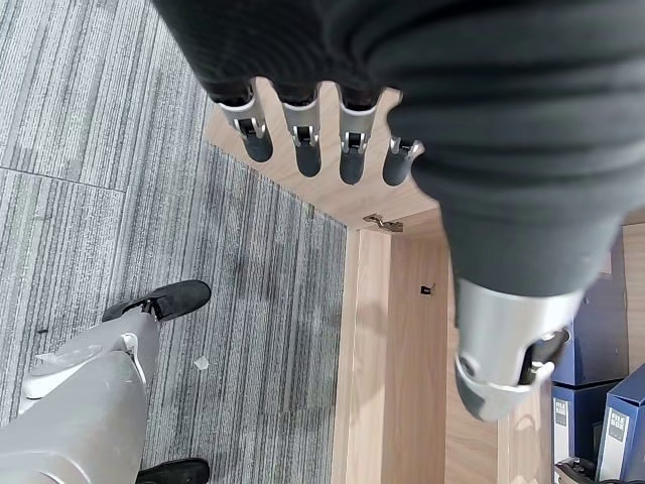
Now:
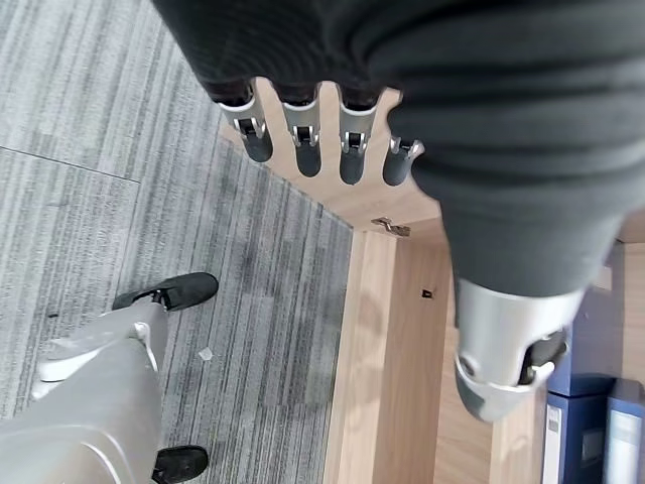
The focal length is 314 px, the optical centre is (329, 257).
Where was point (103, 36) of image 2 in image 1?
[79, 47]
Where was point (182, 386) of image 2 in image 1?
[179, 397]
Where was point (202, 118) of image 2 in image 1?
[184, 124]
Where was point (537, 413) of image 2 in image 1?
[544, 406]
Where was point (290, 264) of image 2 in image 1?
[284, 267]
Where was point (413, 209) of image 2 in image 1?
[405, 203]
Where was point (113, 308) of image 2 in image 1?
[103, 320]
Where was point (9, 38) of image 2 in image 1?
out of view
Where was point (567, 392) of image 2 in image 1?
[574, 382]
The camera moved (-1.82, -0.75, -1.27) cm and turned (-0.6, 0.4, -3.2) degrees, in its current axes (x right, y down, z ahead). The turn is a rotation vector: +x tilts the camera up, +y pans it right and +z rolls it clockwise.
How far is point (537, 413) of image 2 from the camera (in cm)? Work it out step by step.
In image 1: (544, 406)
Lens distortion: small
Corrected for the turn = (544, 406) rotated by (0.6, -0.4, 3.2) degrees = (531, 413)
Disparity in x = 531 - 537 = -6 px, too small to triangulate
Depth by eye ≈ 49.9 cm
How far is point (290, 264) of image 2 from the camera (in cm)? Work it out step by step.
In image 1: (284, 267)
Lens distortion: small
Corrected for the turn = (284, 267) rotated by (0.6, -0.4, 3.2) degrees = (281, 261)
Disparity in x = 281 - 290 = -9 px, too small to triangulate
Depth by eye ≈ 73.2 cm
